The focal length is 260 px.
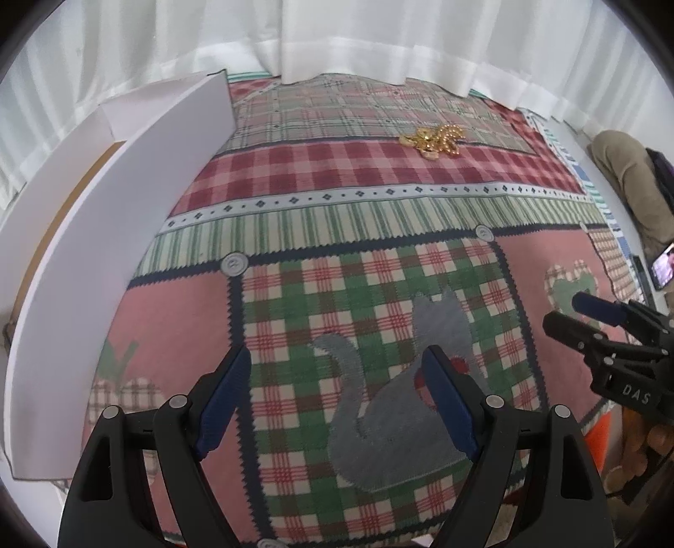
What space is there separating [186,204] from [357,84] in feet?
1.163

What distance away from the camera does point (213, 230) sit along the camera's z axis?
22.0 centimetres

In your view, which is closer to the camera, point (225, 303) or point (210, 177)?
point (225, 303)

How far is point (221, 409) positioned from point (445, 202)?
0.869 ft

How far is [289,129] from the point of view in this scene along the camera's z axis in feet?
0.980

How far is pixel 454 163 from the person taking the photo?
0.932ft

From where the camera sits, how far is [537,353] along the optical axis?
0.177 metres

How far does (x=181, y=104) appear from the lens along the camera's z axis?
0.599 ft

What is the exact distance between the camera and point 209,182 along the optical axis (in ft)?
0.822

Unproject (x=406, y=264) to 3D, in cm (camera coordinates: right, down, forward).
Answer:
(6.0, -1.2, 21.3)

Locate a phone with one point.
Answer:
(662, 266)

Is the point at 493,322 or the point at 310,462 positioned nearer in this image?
the point at 310,462

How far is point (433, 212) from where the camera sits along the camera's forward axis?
0.788 feet

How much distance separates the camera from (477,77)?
1.276 ft

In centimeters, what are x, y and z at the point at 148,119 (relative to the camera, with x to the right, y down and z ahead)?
(-29.3, -25.1, 27.0)

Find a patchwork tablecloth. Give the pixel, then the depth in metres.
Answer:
(379, 202), 0.244 metres

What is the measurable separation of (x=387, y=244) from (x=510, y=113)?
53.2 cm

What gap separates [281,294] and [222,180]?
6.06 inches

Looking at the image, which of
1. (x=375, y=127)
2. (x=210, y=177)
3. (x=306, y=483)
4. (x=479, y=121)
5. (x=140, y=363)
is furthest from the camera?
(x=479, y=121)
